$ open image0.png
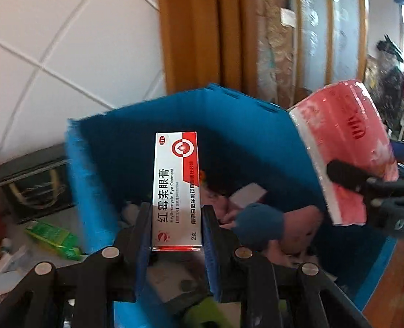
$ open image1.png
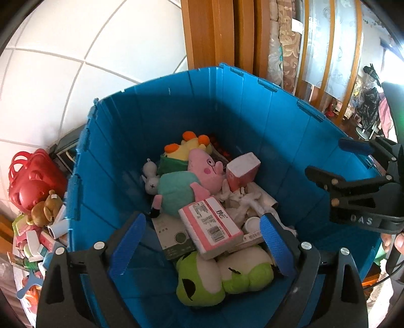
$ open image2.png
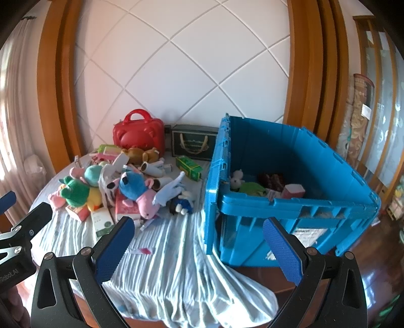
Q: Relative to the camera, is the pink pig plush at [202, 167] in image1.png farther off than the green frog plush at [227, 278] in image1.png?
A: yes
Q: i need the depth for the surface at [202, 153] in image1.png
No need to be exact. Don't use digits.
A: forty centimetres
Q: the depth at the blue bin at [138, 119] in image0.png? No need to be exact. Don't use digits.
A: fifty-two centimetres
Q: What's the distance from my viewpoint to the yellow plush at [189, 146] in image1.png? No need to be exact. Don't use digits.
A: forty-four centimetres
